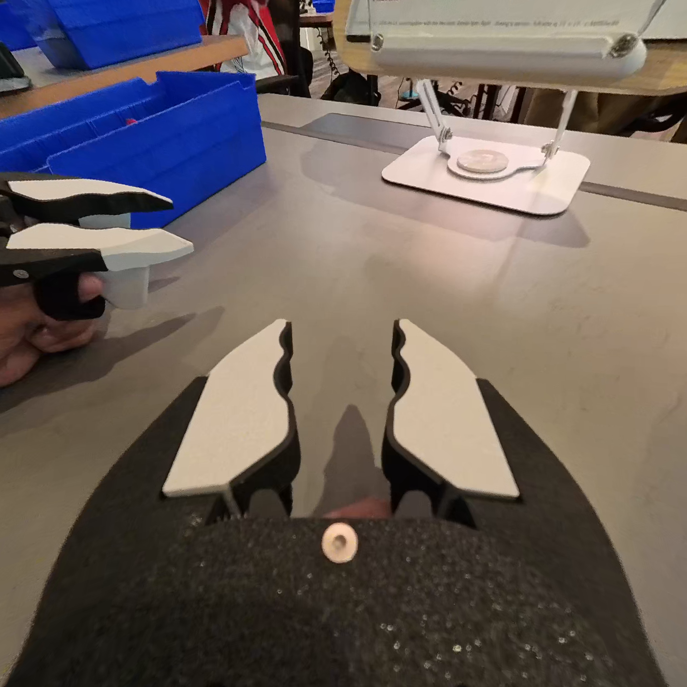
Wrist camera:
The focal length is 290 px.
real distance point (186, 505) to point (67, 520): 18.3 cm
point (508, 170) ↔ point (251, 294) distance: 34.7 cm
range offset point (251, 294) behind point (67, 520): 10.7 cm
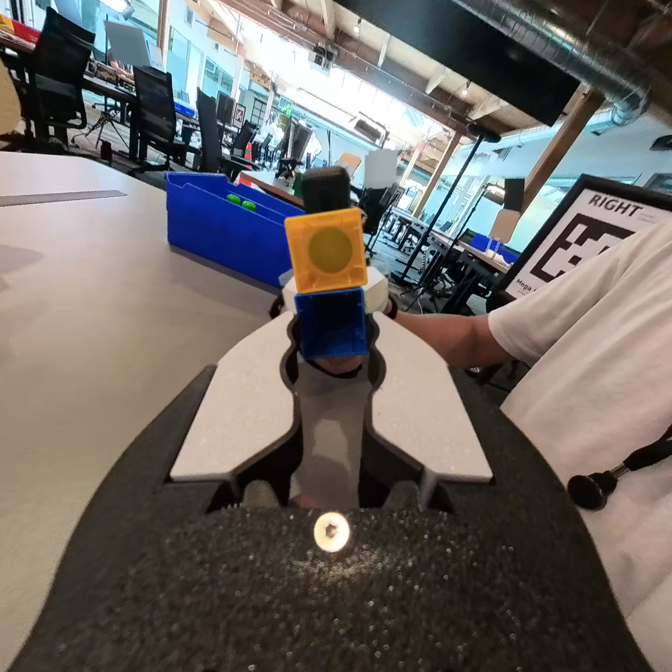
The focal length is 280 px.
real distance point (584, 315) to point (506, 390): 227.9 cm
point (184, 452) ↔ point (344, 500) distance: 18.3 cm
